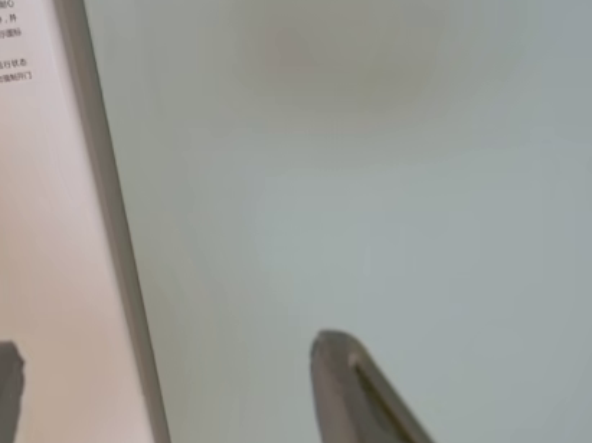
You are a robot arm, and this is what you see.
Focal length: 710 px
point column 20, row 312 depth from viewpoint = 386 millimeters.
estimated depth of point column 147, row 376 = 423 millimeters.
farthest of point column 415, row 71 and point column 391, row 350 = Point column 391, row 350.
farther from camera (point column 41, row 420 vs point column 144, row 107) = Point column 41, row 420.
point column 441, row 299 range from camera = 394 millimeters.
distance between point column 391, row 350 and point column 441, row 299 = 42 millimeters.
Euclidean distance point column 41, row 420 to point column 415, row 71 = 310 millimeters.
